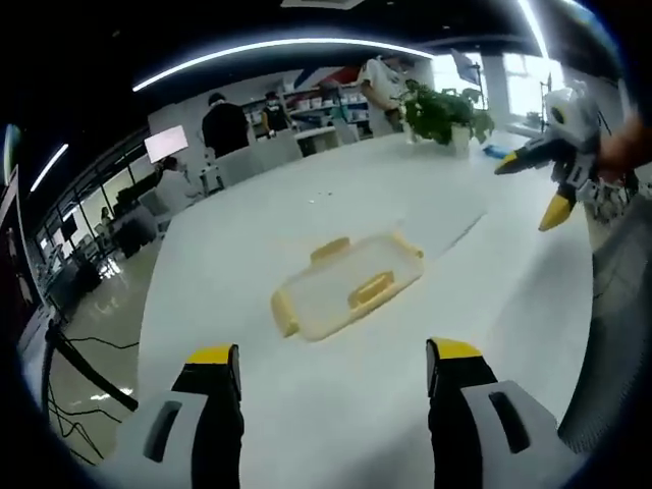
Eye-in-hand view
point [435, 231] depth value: 321 millimeters.
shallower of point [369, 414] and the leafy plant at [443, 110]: Point [369, 414].
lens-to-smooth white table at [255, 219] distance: 508 millimeters.
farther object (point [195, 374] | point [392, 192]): Point [392, 192].
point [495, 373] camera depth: 127 millimeters.
